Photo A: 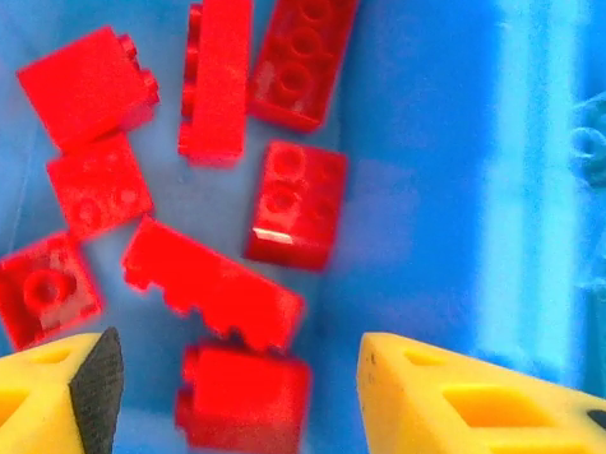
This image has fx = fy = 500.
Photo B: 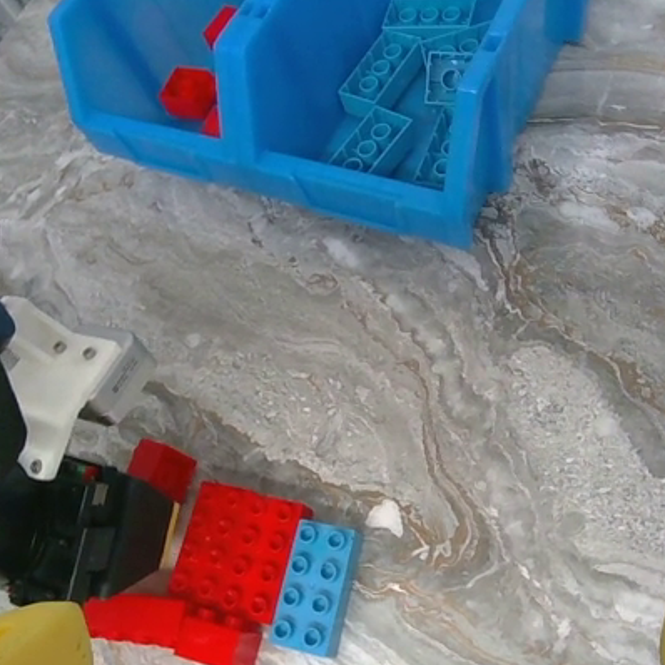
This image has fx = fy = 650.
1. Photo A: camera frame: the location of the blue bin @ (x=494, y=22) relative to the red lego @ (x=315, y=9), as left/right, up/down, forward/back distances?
right 2.7cm, down 3.2cm and back 9.0cm
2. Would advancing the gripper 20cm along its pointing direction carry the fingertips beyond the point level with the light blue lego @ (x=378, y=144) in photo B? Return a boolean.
false
